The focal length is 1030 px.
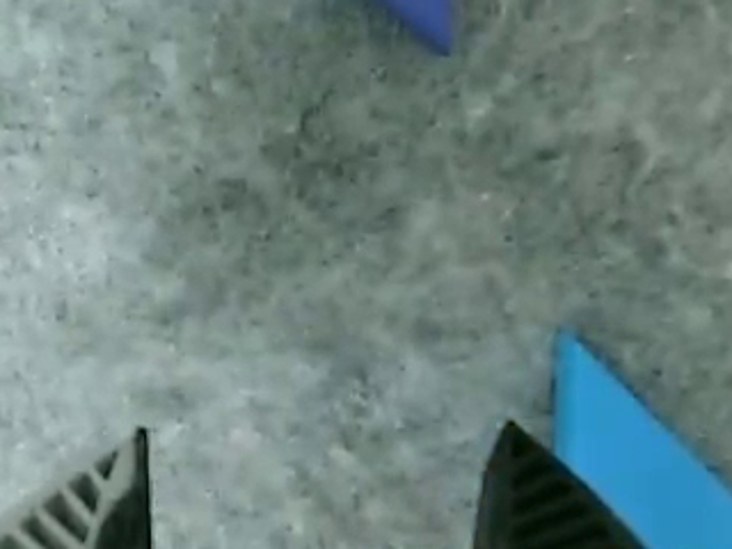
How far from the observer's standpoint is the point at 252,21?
14.3 cm

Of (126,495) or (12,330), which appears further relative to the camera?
(12,330)

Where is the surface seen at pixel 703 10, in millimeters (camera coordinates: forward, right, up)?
(149, 46, 36)

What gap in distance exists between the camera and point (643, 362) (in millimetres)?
157

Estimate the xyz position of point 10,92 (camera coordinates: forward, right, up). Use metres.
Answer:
(0.141, -0.049, 0.025)

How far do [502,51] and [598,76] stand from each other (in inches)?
0.55

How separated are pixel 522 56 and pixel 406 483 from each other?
64mm

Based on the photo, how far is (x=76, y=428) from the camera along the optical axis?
0.150 m

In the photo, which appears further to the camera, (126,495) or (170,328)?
(170,328)

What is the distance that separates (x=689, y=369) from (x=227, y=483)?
71 millimetres

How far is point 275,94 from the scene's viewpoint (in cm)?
14.5

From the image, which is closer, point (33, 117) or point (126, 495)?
point (126, 495)

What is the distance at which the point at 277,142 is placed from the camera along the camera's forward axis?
0.146m

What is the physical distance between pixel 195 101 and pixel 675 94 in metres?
0.067

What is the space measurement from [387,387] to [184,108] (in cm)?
5.0

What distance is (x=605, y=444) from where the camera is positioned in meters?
0.150

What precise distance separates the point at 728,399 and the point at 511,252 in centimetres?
4.0

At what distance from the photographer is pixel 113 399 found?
0.492ft

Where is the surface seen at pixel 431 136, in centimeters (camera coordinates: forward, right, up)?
(14.8, 0.9, 1.9)

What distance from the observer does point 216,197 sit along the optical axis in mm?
146

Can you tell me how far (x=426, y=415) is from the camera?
155 millimetres
